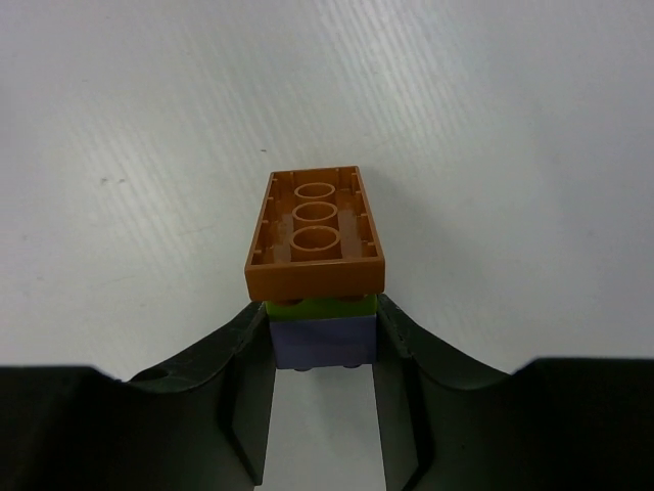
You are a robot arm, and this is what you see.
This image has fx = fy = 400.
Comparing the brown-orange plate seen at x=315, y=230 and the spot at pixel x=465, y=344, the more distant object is the spot at pixel x=465, y=344.
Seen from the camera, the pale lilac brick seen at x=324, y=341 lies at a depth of 0.117m.
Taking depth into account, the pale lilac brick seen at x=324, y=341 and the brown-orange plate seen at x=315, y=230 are 0.033m apart.
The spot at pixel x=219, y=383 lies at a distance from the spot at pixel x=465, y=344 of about 0.115m.
